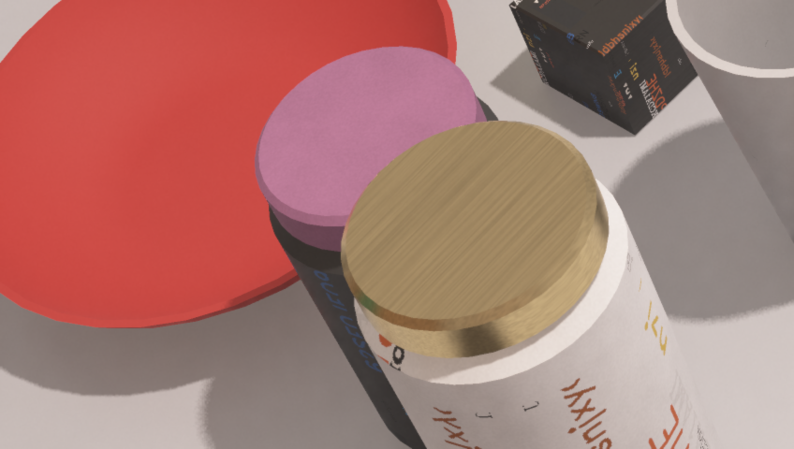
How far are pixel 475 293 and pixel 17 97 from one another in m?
0.33

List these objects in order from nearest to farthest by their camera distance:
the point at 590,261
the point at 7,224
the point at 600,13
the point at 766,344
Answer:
the point at 590,261
the point at 766,344
the point at 600,13
the point at 7,224

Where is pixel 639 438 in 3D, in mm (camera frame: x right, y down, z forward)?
(62, 54, 694)

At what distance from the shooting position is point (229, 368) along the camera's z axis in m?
0.86

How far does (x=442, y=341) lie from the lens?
655mm

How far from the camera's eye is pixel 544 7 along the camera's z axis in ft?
2.84

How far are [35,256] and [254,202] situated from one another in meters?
0.07

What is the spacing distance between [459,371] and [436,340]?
0.041 feet

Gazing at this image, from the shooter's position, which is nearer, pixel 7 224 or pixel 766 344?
pixel 766 344

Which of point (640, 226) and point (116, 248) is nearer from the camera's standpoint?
point (640, 226)

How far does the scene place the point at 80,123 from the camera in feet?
3.10

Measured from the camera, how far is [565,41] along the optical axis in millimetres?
858

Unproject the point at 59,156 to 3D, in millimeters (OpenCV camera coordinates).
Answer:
(-116, -23, 938)

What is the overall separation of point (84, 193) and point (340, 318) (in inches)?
7.60

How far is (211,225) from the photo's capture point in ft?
2.96

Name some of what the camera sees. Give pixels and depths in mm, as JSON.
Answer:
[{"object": "bowl", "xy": [163, 148], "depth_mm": 935}]

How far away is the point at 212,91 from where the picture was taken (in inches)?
37.20

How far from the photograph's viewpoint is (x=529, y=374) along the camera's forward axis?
66.0 cm
